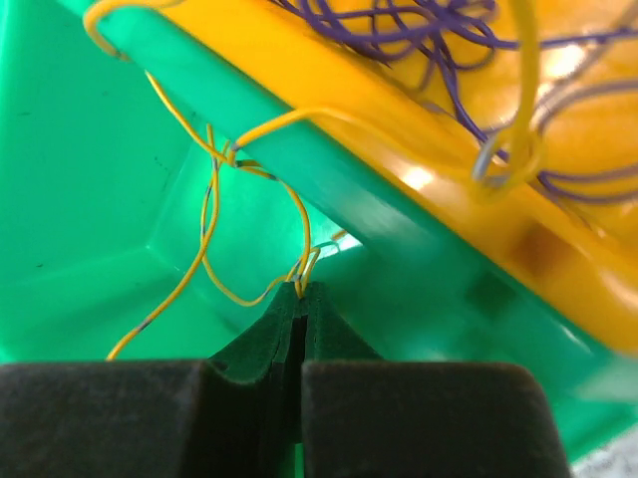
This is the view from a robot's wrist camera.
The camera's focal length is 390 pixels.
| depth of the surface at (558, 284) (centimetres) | 7.0 |
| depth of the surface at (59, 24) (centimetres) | 9.8 |
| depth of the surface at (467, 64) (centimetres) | 11.7 |
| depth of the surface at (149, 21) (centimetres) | 8.6 |
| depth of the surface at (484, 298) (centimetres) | 7.6 |
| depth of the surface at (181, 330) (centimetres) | 16.3 |
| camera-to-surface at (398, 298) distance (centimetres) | 14.2 |
